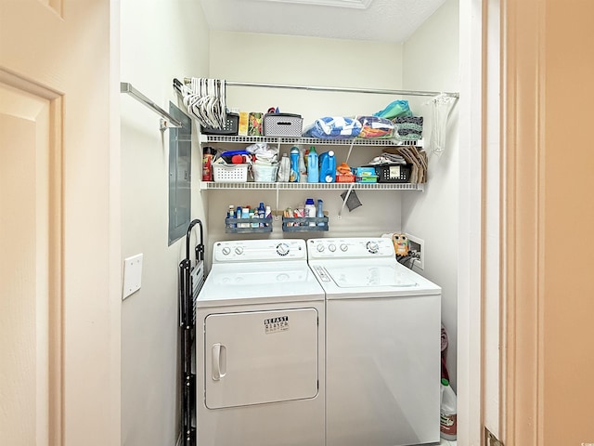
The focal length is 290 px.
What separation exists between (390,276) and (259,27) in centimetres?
222

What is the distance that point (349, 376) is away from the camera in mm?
1688

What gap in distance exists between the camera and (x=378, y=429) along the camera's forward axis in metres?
1.72

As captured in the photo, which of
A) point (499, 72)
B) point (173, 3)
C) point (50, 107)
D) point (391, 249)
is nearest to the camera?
point (50, 107)

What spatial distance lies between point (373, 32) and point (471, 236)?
8.04ft

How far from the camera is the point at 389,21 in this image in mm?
2311

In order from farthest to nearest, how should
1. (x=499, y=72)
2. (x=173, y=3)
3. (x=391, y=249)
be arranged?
(x=391, y=249) → (x=173, y=3) → (x=499, y=72)

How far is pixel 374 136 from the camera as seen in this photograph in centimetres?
220

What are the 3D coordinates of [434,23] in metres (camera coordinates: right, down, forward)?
(1.02, -1.48, 2.17)

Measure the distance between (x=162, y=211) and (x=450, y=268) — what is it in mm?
1852

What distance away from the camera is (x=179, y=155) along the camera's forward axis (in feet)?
5.40

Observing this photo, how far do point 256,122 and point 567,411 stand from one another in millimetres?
2141

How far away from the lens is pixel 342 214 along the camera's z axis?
2629mm

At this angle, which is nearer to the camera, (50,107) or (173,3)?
(50,107)

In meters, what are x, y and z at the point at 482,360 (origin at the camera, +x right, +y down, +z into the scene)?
(0.40, 0.29, 0.63)

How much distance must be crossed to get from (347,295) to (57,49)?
5.16ft

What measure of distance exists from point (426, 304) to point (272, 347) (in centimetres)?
95

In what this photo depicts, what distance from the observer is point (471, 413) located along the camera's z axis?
65cm

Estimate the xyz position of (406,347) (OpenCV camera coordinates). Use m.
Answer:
(0.65, 0.73, 1.73)

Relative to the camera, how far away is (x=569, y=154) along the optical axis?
570 millimetres

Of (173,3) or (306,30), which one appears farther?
(306,30)

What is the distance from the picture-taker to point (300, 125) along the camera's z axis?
7.02 ft

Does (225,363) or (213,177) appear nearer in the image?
(225,363)
